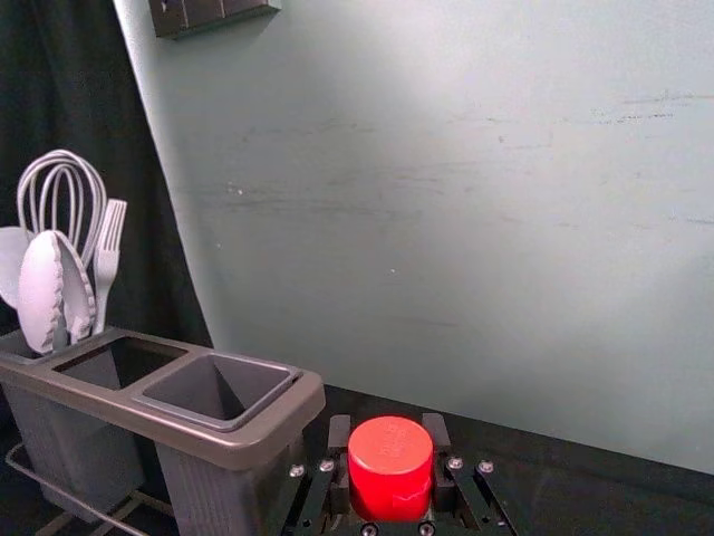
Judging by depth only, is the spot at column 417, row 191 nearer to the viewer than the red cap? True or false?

false

